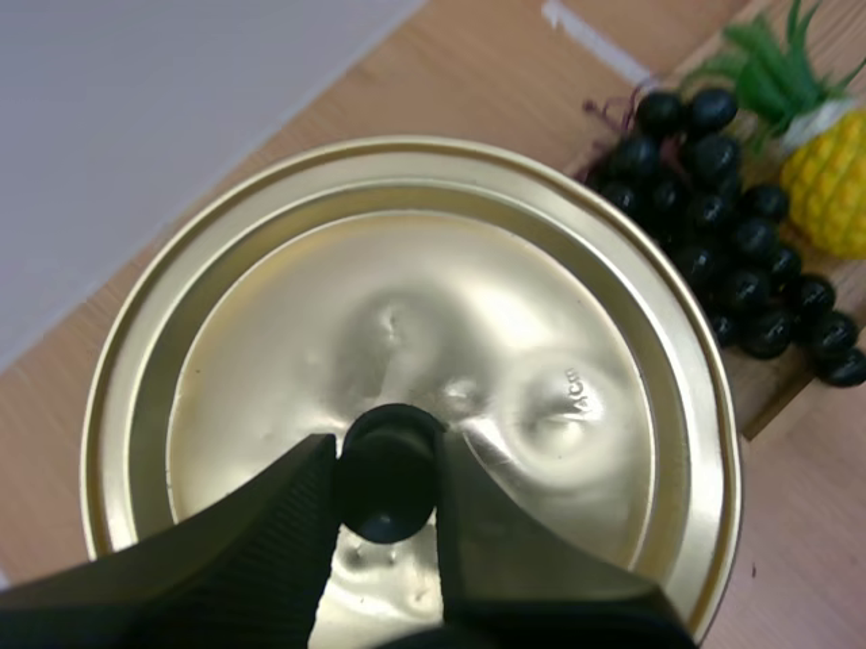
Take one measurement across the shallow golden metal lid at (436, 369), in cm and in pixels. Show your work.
Real span ≈ 16.2 cm
Edge pixels: (115, 326), (730, 410)
Span in pixels = sqrt((730 - 115)^2 + (410 - 326)^2) = 621 px
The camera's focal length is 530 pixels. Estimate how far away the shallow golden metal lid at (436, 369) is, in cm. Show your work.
Depth = focal length * real span / span in pixels = 530 * 16.2 / 621 = 13.8 cm
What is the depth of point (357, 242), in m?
0.145
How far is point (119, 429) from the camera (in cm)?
14.2
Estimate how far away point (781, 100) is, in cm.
23.6
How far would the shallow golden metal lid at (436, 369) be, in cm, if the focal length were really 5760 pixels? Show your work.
Depth = focal length * real span / span in pixels = 5760 * 16.2 / 621 = 150.3 cm
